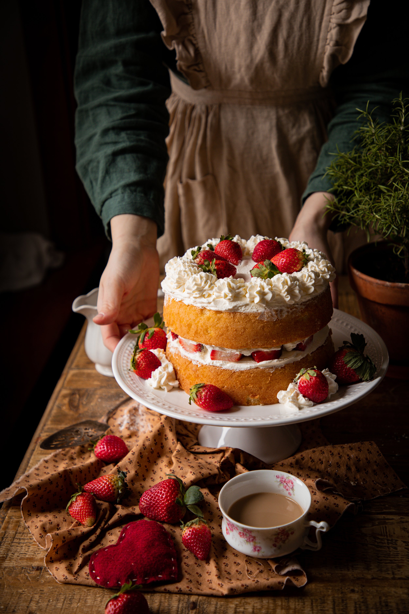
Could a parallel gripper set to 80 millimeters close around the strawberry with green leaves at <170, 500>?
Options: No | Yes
Yes
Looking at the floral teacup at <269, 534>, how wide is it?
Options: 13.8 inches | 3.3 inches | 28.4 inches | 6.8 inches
3.3 inches
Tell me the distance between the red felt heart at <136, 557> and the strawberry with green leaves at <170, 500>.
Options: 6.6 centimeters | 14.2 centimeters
6.6 centimeters
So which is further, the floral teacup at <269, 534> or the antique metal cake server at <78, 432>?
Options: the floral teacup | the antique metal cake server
the antique metal cake server
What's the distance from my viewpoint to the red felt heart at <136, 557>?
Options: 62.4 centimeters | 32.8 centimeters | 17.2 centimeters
62.4 centimeters
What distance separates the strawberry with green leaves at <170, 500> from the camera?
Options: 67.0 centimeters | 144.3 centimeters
67.0 centimeters
